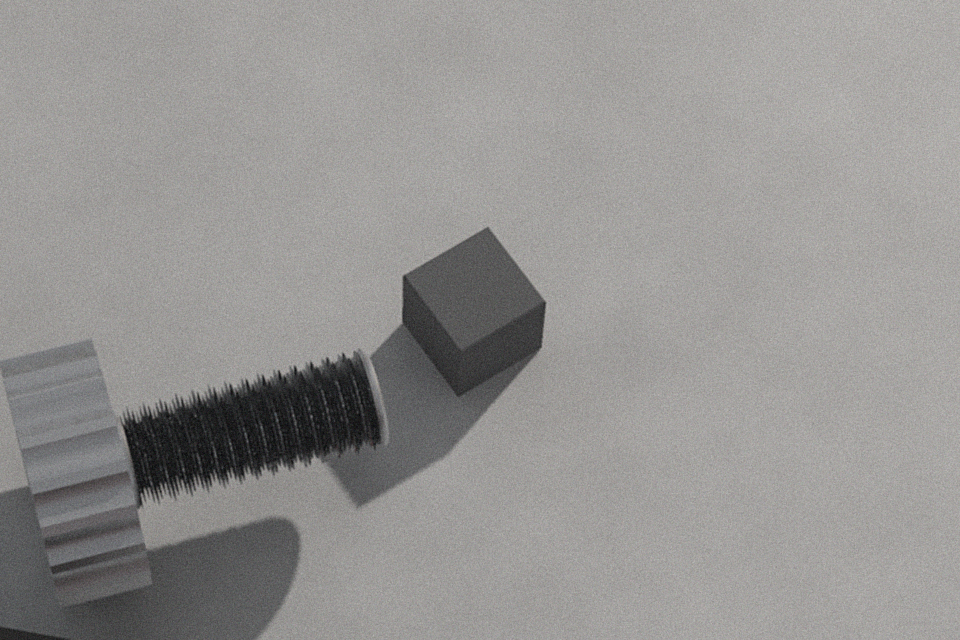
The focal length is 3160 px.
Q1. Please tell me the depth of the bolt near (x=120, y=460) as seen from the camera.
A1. 567mm.

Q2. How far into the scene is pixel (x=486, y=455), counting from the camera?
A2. 620mm.

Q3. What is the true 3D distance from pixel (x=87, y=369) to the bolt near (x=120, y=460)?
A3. 20mm.

